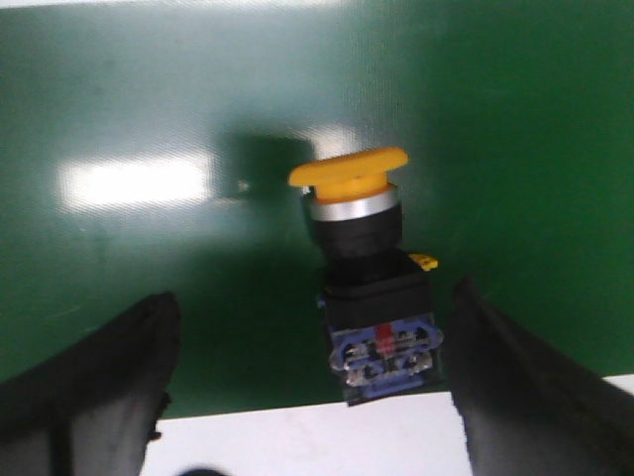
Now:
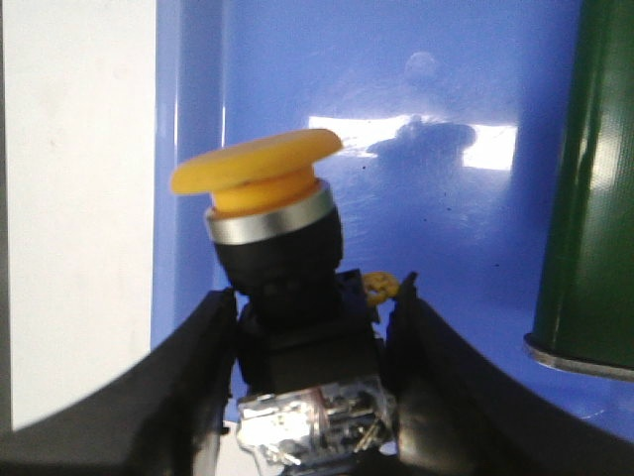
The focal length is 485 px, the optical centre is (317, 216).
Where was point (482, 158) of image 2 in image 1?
out of view
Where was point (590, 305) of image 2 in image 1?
out of view
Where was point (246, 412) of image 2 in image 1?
moved
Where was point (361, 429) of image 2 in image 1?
moved
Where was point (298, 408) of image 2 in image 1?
moved
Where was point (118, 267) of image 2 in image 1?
out of view
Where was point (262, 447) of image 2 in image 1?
moved
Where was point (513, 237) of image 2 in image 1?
out of view
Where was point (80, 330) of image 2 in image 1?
out of view
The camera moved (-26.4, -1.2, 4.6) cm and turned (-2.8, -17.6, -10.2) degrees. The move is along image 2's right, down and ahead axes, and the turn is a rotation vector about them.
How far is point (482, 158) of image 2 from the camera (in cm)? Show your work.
In image 1: out of view, so can't triangulate
Depth ≈ 24.5 cm
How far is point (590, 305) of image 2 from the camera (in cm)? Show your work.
In image 1: out of view, so can't triangulate
Depth ≈ 18.1 cm
